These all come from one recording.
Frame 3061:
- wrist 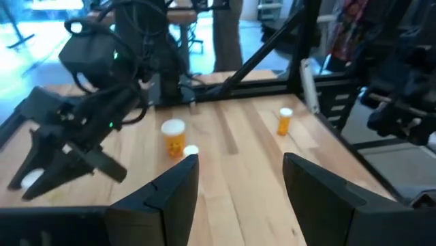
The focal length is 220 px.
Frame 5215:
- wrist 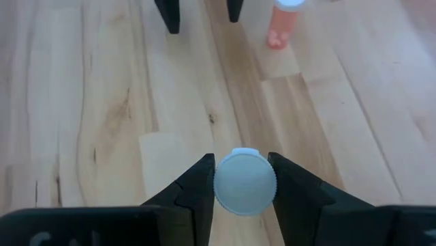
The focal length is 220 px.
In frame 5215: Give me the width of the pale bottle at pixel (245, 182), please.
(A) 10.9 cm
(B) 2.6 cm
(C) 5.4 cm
B
